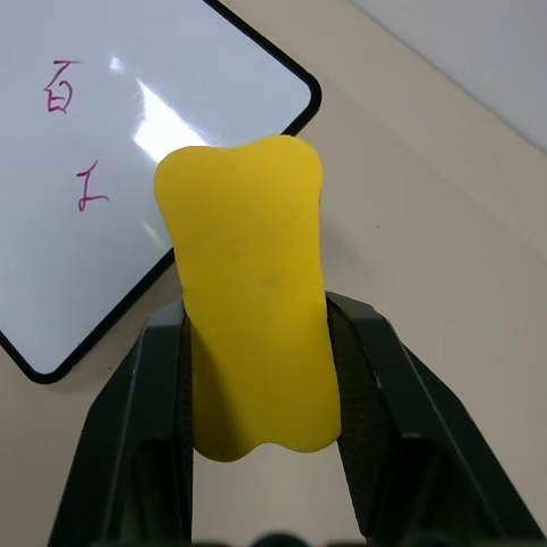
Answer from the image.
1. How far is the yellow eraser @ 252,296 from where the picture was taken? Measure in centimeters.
8.9 centimeters
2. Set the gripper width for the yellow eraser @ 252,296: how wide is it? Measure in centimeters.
2.8 centimeters
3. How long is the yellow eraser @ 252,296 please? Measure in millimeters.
61 millimeters
